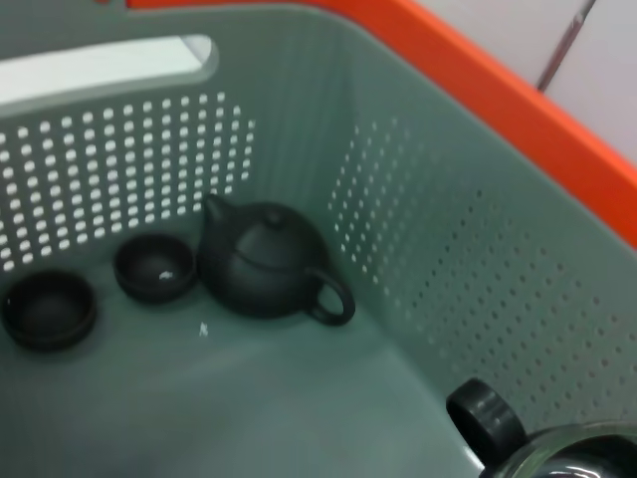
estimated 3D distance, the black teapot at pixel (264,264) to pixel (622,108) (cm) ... 19.9
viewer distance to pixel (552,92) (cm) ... 29.0
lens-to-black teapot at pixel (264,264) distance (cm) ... 35.0
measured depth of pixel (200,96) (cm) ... 32.2
